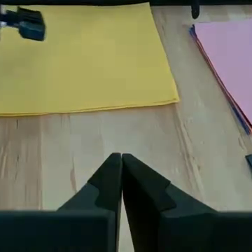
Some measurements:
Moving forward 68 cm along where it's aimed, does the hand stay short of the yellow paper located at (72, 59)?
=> no
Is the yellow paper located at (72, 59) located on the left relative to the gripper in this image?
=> yes
